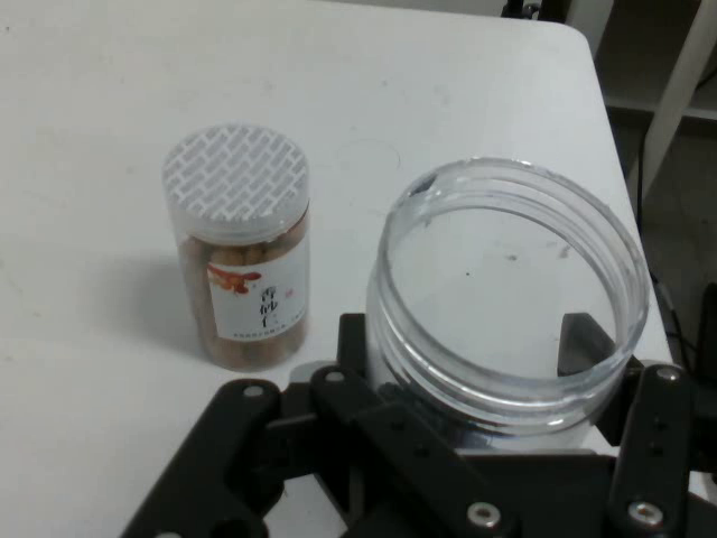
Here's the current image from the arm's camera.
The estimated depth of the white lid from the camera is 0.295 m.
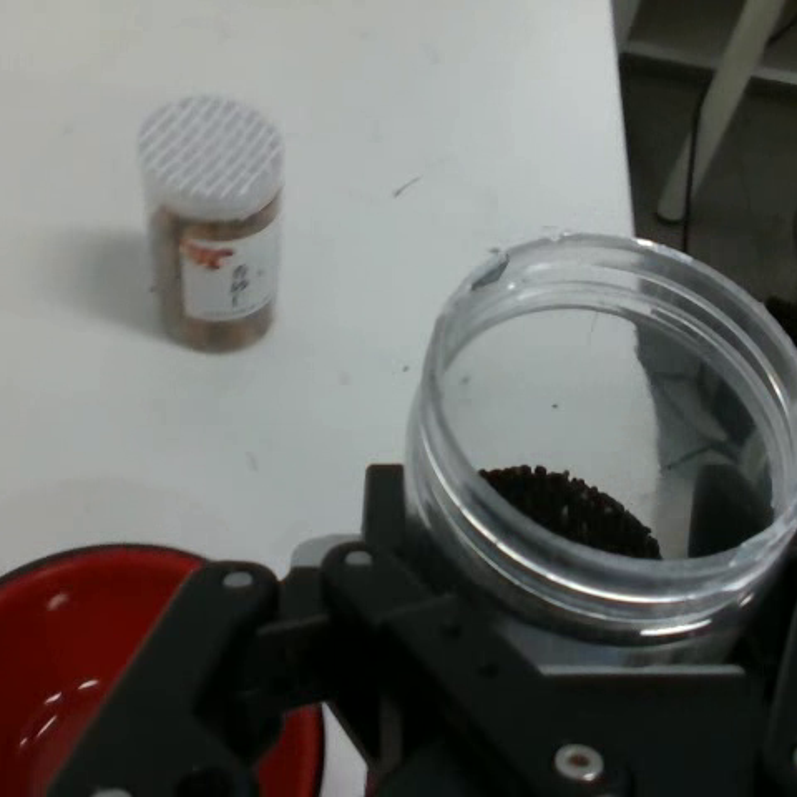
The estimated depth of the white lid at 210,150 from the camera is 0.447 m.
